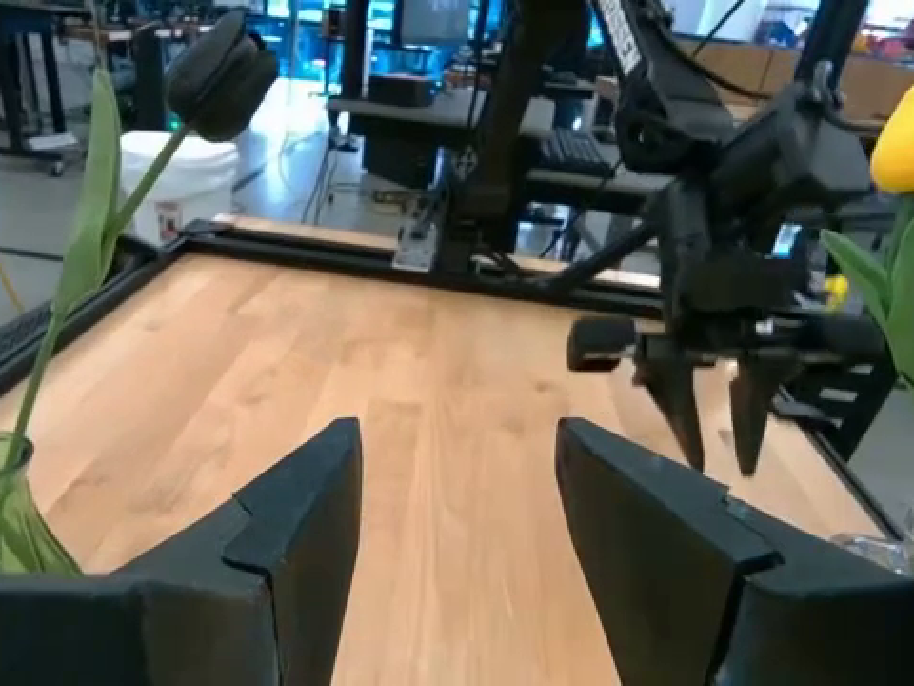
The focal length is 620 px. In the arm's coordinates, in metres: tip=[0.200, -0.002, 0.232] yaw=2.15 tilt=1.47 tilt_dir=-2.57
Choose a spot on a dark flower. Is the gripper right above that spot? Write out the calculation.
Dark flower: pixel (225, 77)
Going straight down, the gripper lands: below the picture
Error right in the picture ≈ -0.086 m
Error up in the picture ≈ 0.171 m
Picture right, in the arm's axes = (cos(yaw), sin(yaw)) = (cos(2.15), sin(2.15)) = (-0.547, 0.837)
Picture up, in the arm's axes = (-sin(yaw), cos(yaw)) = (-0.837, -0.547)
Move = error right × picture right + error up × picture up = -0.086 × (-0.547, 0.837) + 0.171 × (-0.837, -0.547) = (-0.096, -0.166) m
Target = tip + move = (0.200, -0.002) + (-0.096, -0.166) = (0.104, -0.168) m
Length of the move = √((-0.096)² + (-0.166)²) = 0.192 m
Lined up (within 0.02 m)? 0.192 ≥ 0.02, so no
